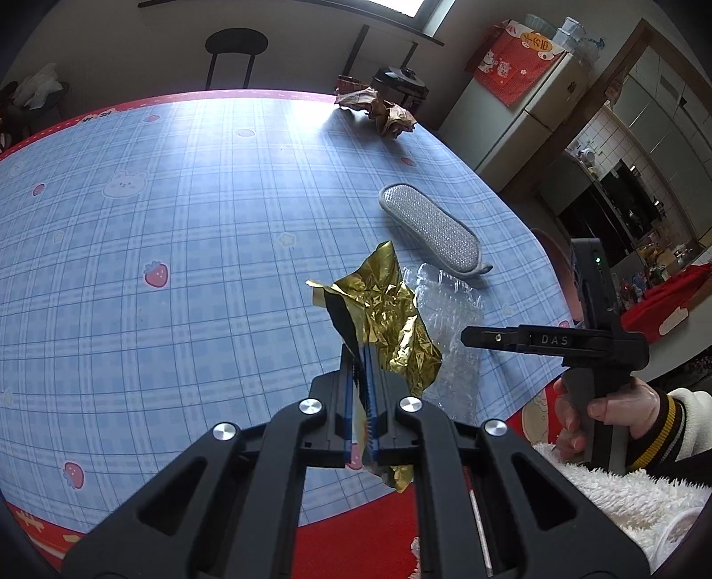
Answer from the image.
### Which sits in front relative to the camera, the spot at pixel 244,157 or the spot at pixel 211,378?
The spot at pixel 211,378

### Which sits in front relative to the camera, the spot at pixel 352,470 or the spot at pixel 357,53?
The spot at pixel 352,470

### Which sits in front relative to the camera, the spot at pixel 207,281 or the spot at pixel 567,269?
The spot at pixel 207,281

